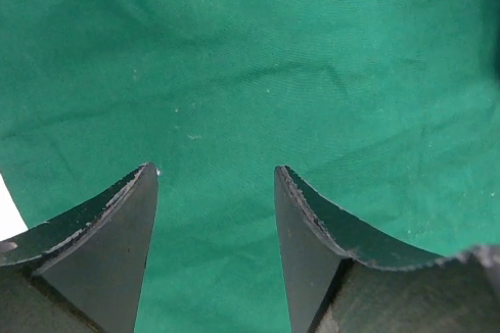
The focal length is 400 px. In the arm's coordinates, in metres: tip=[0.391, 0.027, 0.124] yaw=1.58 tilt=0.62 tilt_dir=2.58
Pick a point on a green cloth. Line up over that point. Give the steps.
Green cloth: at (219, 30)
Where the gripper would land: (160, 95)
Offset right in the picture ≈ 0.037 m
Offset up in the picture ≈ 0.037 m
Picture right, in the arm's axes = (cos(yaw), sin(yaw)) = (cos(1.58), sin(1.58)) = (-0.009, 1.000)
Picture up, in the arm's axes = (-sin(yaw), cos(yaw)) = (-1.000, -0.009)
Move = offset right × picture right + offset up × picture up = 0.037 × (-0.009, 1.000) + 0.037 × (-1.000, -0.009) = (-0.037, 0.037) m
New position = tip + move = (0.391, 0.027) + (-0.037, 0.037) = (0.354, 0.064) m
Distance to move = √((-0.037)² + 0.037²) = 0.052 m
Already lined up (within 0.02 m)? 0.052 ≥ 0.02, so no
